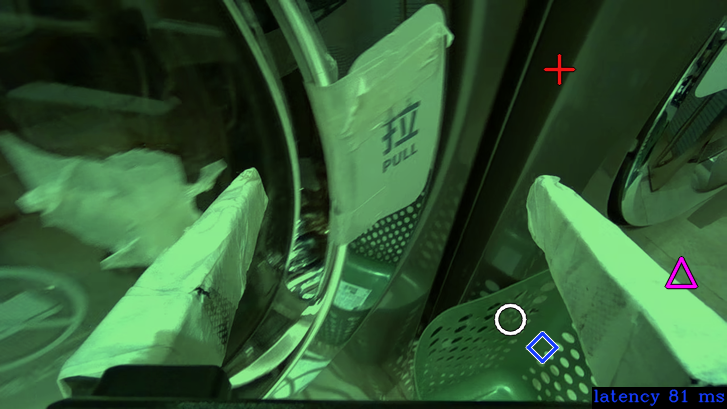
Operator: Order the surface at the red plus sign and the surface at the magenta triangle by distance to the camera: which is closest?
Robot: The surface at the red plus sign
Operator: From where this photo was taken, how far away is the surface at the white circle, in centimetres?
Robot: 50.4 centimeters
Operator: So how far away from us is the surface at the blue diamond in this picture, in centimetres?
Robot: 50.3 centimeters
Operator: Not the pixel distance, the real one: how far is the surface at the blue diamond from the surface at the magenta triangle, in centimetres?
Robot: 53.8 centimeters
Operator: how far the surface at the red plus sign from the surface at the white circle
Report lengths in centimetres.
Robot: 36.8 centimeters
